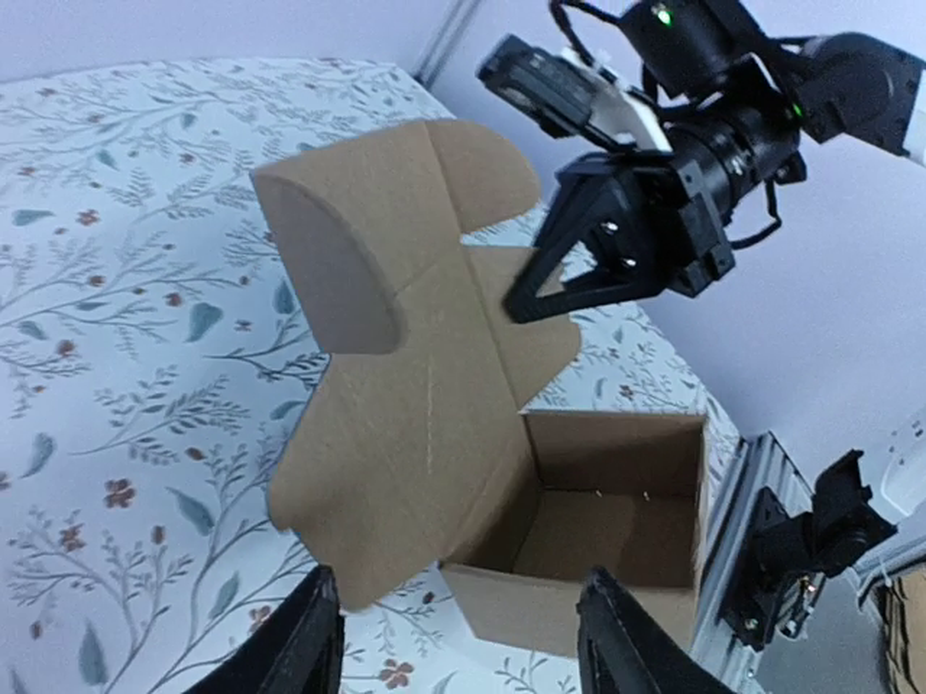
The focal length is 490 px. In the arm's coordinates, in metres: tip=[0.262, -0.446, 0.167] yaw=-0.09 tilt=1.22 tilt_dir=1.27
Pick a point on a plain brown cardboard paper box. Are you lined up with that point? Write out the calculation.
Plain brown cardboard paper box: pixel (413, 466)
Going straight down, the gripper lands at: (291, 643)
Error right in the image ≈ 0.023 m
Error up in the image ≈ 0.071 m
Image right, in the arm's axes = (cos(yaw), sin(yaw)) = (cos(-0.09), sin(-0.09)) = (0.996, -0.090)
Image up, in the arm's axes = (-sin(yaw), cos(yaw)) = (0.090, 0.996)
Move = error right × image right + error up × image up = 0.023 × (0.996, -0.090) + 0.071 × (0.090, 0.996) = (0.029, 0.069) m
New position = tip + move = (0.262, -0.446) + (0.029, 0.069) = (0.291, -0.377) m
Length of the move = √(0.029² + 0.069²) = 0.075 m
Lined up (within 0.02 m)? 0.075 ≥ 0.02, so no
